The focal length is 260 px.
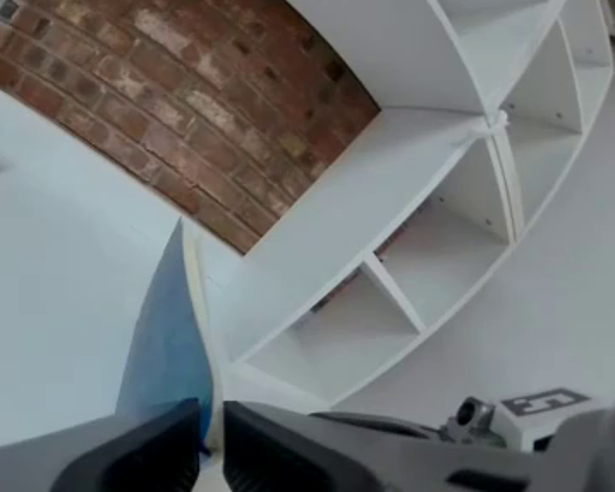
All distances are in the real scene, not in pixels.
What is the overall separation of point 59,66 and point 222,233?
1.667 feet

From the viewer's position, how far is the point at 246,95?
0.485 m

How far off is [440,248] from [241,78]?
1.778ft

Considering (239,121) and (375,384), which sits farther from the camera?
(375,384)

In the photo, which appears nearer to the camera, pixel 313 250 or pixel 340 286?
pixel 313 250

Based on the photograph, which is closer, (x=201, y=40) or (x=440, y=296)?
(x=201, y=40)

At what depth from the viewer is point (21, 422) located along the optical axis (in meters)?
0.080

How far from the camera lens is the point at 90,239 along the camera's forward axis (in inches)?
11.39

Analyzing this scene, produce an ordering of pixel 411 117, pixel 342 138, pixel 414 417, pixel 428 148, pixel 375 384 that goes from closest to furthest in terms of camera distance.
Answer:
pixel 428 148 < pixel 411 117 < pixel 342 138 < pixel 414 417 < pixel 375 384

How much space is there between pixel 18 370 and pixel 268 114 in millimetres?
576

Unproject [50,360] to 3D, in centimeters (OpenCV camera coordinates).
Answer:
(-20.8, 9.7, 13.2)

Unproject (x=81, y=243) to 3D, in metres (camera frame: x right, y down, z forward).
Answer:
(-0.307, -0.011, 0.269)

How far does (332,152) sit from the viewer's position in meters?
0.610

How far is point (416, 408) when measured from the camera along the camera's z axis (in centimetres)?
72.0

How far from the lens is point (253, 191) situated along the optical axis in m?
0.576

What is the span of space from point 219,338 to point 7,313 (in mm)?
310

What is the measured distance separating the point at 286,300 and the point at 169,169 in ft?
1.184

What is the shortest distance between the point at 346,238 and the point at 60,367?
37.6 cm

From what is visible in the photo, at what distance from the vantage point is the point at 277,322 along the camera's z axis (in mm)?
367

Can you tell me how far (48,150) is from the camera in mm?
294

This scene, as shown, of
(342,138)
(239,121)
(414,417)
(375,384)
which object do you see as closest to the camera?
(239,121)

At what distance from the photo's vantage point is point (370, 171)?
44.2 centimetres

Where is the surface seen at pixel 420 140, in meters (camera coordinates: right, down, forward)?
(0.177, -0.159, 0.405)
